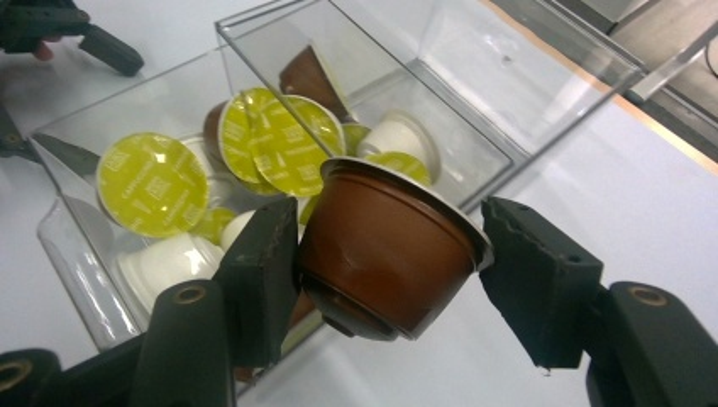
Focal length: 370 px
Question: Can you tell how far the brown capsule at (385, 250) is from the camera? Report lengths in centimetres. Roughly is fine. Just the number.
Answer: 7

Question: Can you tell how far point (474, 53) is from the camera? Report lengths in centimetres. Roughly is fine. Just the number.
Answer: 37

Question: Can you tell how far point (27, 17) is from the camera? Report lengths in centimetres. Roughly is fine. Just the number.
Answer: 24

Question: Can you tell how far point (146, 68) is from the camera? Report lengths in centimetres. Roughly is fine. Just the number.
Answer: 31

